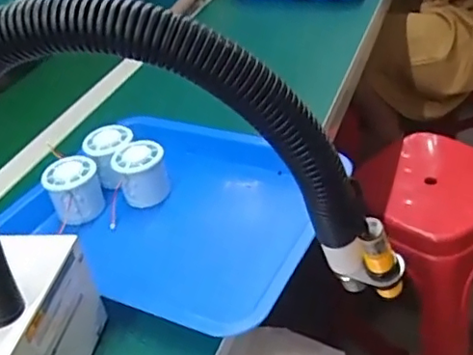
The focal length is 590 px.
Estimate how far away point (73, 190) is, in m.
0.629
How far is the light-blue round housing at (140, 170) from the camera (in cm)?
66.8
